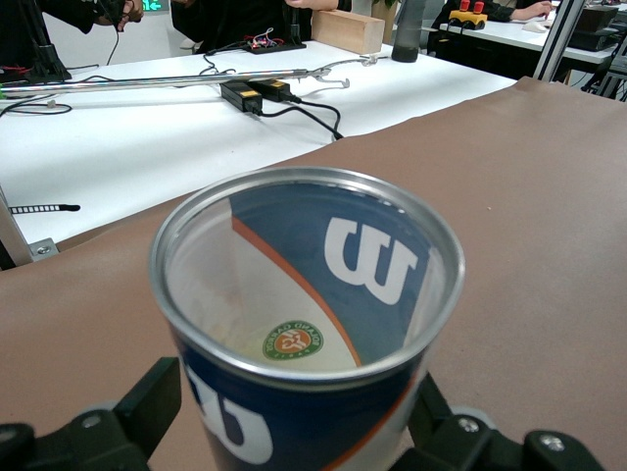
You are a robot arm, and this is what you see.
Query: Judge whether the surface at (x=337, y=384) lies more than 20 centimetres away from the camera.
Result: No
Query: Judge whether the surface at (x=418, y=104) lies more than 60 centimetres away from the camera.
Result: Yes
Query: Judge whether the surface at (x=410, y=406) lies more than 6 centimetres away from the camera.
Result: Yes
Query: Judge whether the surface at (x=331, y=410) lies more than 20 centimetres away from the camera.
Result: No
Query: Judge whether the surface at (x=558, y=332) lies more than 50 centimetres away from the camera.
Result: No
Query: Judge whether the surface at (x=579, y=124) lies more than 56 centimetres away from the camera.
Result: Yes
